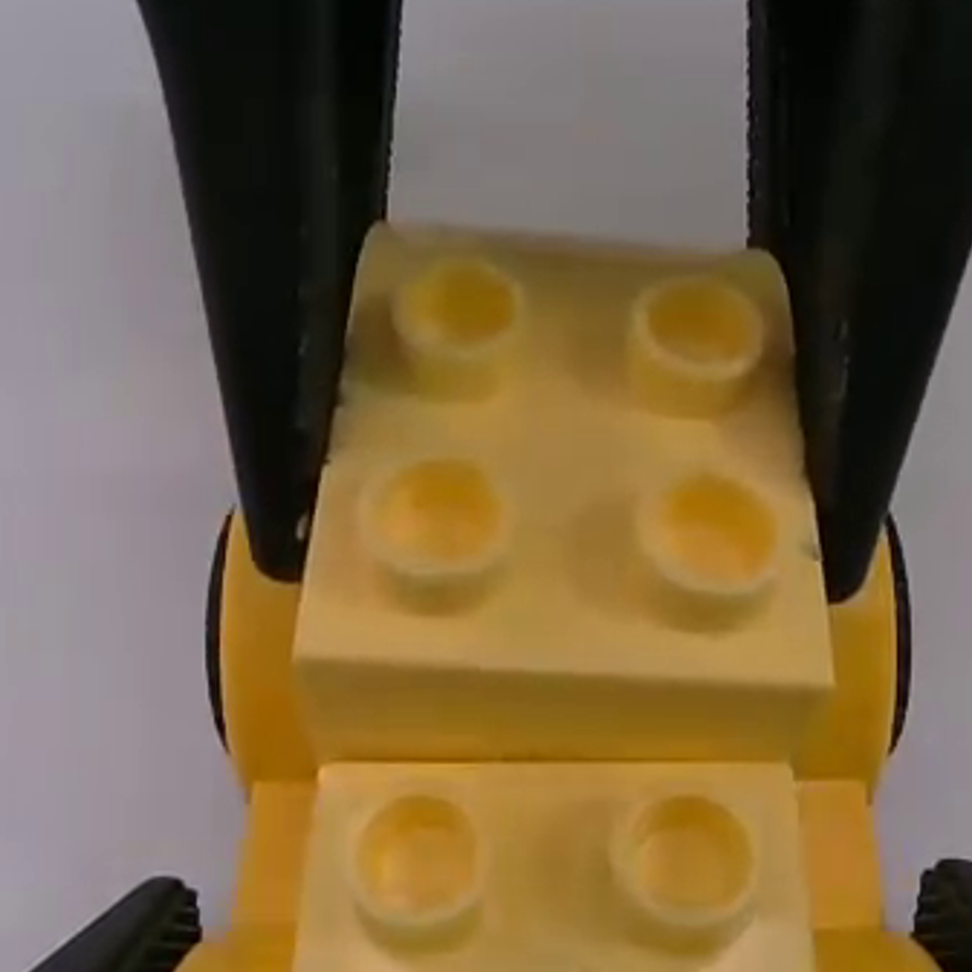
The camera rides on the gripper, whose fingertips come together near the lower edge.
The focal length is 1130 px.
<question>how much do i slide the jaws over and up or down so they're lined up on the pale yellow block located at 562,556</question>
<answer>0.0cm right, 3.7cm up.</answer>
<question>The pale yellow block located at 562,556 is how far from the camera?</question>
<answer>7.7cm.</answer>
